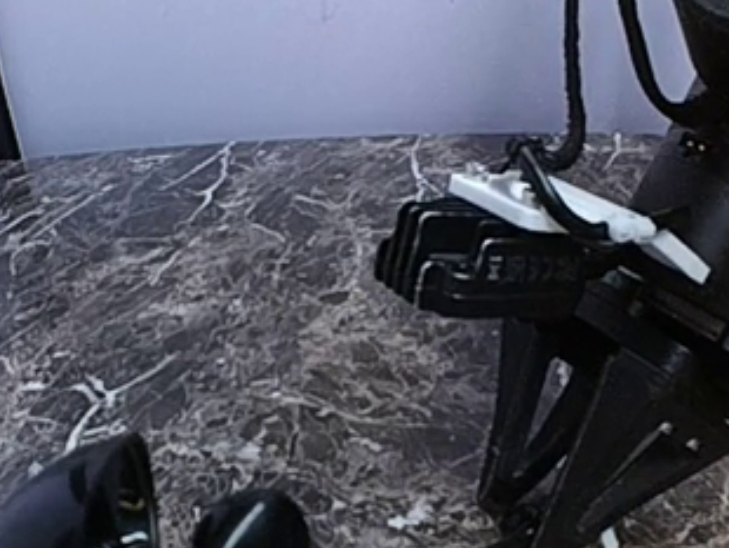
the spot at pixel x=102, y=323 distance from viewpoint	44.5 cm
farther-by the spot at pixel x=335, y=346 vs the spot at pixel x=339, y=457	7.7 cm
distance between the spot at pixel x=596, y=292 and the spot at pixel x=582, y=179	35.0 cm
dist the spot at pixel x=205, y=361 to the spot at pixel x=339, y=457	10.8 cm
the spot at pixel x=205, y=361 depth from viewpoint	39.8 cm
